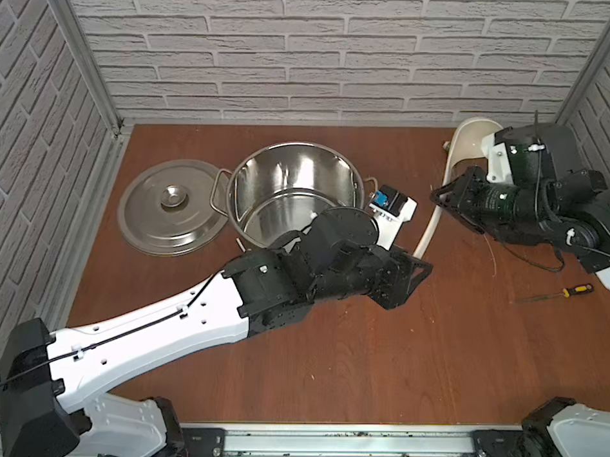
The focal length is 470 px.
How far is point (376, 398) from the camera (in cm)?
81.5
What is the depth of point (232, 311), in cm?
47.0
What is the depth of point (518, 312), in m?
0.917
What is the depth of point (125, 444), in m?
0.578
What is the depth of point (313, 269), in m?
0.504
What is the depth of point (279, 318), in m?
0.489
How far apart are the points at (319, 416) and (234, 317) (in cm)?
43.8
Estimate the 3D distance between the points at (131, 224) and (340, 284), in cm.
64.3
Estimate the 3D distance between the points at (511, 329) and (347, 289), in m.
0.498
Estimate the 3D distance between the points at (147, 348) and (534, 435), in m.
0.567
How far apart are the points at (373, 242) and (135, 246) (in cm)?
67.0
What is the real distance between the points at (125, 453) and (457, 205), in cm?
52.7
